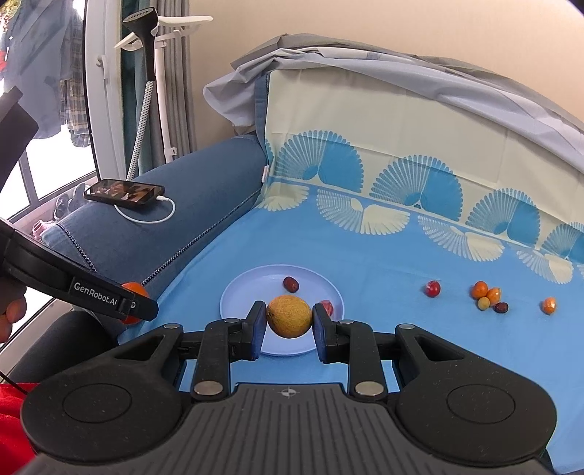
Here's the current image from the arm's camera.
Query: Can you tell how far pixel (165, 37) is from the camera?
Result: The distance from the camera to pixel (165, 37) is 60.8 centimetres.
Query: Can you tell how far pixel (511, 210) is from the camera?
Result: Pixel (511, 210) is at a depth of 58.8 centimetres.
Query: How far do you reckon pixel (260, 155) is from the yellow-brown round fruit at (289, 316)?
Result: The segment joining pixel (260, 155) and the yellow-brown round fruit at (289, 316) has a length of 70.8 centimetres.
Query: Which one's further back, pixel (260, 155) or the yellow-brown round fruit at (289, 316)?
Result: As for pixel (260, 155) and the yellow-brown round fruit at (289, 316), the farther away is pixel (260, 155).
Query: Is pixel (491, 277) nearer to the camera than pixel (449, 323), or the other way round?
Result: Comparing pixel (449, 323) with pixel (491, 277), the nearer to the camera is pixel (449, 323).
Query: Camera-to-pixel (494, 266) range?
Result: The depth of pixel (494, 266) is 53.1 centimetres.
